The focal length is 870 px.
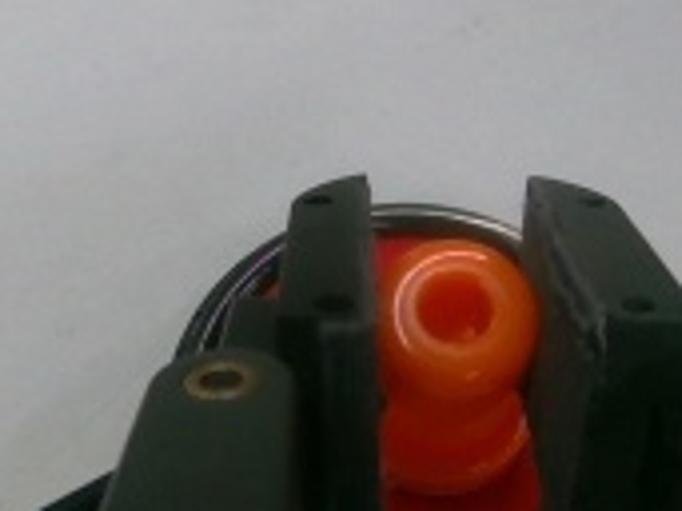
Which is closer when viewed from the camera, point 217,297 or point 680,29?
point 217,297

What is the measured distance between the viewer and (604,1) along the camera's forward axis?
18.1 centimetres

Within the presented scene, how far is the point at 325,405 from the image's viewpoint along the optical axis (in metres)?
0.08

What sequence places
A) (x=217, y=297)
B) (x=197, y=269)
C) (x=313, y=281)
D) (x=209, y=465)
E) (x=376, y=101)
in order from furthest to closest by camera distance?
(x=376, y=101) → (x=197, y=269) → (x=217, y=297) → (x=313, y=281) → (x=209, y=465)

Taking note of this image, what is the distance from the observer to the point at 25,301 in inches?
5.63

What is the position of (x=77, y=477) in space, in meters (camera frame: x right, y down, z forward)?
(-0.038, 0.033, 0.126)

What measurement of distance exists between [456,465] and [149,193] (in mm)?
80

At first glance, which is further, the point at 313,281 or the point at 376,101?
the point at 376,101

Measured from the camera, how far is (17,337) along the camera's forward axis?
0.14m

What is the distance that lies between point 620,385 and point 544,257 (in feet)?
0.07

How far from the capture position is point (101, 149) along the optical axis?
16.0 cm

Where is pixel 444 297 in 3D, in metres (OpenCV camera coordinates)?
(0.012, 0.005, 0.102)

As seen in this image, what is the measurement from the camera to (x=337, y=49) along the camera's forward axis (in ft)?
0.57

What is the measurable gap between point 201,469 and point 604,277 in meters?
0.04

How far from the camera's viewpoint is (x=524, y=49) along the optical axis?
17.4cm

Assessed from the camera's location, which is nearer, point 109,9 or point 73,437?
point 73,437

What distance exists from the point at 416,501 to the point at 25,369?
0.223 ft

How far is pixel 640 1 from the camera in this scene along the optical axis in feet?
0.59

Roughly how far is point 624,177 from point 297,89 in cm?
6.3

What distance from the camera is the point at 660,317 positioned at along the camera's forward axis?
7.5cm

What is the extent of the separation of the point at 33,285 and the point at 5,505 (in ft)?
0.12

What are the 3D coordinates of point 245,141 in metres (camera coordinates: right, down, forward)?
(-0.017, -0.020, 0.161)

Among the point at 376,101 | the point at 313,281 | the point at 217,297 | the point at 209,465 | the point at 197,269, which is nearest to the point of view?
the point at 209,465
